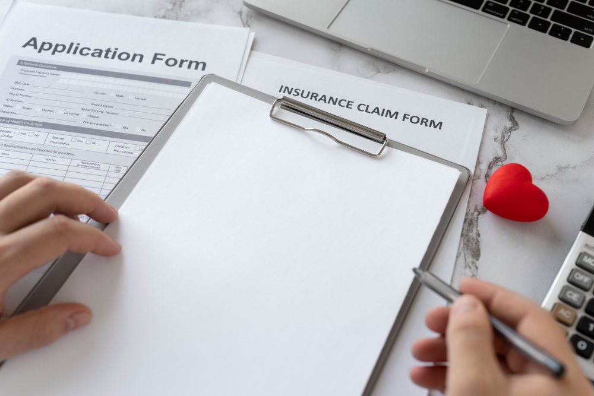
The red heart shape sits 44.3 cm from the camera.
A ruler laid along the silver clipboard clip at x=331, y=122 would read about 11.0 cm.
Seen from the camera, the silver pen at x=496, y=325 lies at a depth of 32.8 cm.
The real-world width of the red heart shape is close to 5.6 cm.
